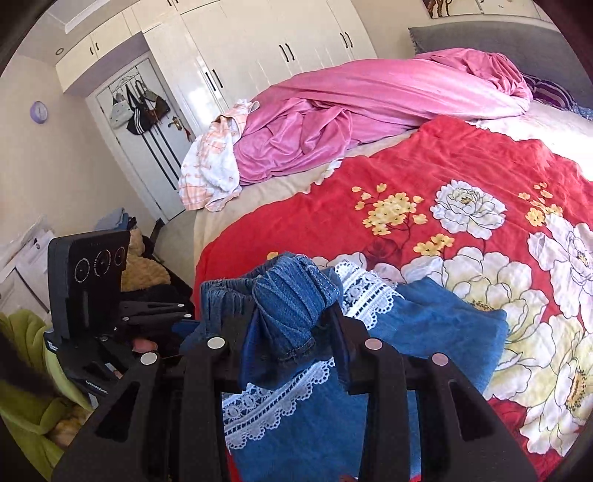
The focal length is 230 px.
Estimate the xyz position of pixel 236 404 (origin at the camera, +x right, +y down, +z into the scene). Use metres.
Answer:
(-0.054, 0.148, 0.167)

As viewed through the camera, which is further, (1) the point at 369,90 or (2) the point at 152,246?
(2) the point at 152,246

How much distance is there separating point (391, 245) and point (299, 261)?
0.567 feet

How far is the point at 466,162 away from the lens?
0.324 m

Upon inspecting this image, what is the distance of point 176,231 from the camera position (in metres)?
2.330

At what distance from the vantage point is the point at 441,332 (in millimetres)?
137

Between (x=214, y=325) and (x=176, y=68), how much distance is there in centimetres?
236.1

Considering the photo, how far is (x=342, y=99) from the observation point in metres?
0.567

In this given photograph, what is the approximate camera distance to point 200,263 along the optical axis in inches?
16.66

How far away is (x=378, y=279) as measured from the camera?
190mm

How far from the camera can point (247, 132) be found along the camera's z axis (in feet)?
2.187

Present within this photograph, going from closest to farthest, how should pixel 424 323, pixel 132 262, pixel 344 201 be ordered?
pixel 424 323, pixel 344 201, pixel 132 262

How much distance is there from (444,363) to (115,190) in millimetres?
2824

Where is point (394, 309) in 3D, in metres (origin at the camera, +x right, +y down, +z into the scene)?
(0.081, 0.053, 0.167)

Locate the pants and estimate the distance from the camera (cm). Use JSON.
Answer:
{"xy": [293, 297], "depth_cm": 11.2}

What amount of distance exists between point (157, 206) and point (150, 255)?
6.390ft

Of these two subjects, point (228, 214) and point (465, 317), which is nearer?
point (465, 317)

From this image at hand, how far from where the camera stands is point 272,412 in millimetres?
152
